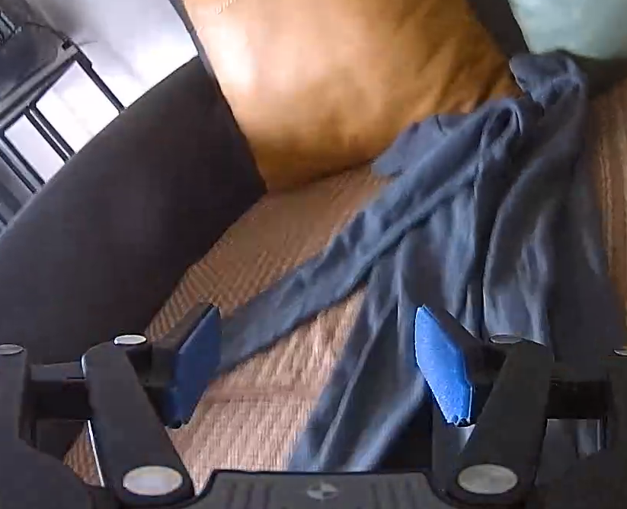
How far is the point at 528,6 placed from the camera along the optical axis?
537mm

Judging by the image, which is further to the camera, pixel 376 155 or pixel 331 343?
pixel 376 155

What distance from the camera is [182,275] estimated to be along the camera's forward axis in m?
0.844

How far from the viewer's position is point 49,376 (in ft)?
0.287

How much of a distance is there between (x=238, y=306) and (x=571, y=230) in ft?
1.240

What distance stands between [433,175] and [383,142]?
189 mm

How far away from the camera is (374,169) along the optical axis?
27.13 inches

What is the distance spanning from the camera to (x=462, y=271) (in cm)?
40.0

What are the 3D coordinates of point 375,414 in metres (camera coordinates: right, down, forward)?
(0.042, 0.111, 0.384)

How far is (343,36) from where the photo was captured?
2.081 ft

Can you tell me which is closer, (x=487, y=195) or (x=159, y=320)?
(x=487, y=195)

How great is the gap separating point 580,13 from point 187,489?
58.2 cm

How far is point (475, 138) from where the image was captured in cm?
48.6

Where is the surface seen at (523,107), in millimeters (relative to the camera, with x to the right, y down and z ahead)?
(184, -125, 468)

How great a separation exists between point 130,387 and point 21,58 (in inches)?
44.31

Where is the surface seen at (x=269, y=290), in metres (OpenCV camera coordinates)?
(-0.047, 0.038, 0.613)

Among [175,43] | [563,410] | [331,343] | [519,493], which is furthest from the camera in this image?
[175,43]

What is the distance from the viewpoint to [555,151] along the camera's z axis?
16.83 inches

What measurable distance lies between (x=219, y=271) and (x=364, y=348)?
1.286 feet

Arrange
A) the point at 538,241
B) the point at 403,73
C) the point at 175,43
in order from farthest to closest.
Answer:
1. the point at 175,43
2. the point at 403,73
3. the point at 538,241

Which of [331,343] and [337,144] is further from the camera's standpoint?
[337,144]

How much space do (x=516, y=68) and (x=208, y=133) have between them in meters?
0.545

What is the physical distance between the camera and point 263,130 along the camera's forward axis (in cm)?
78.5
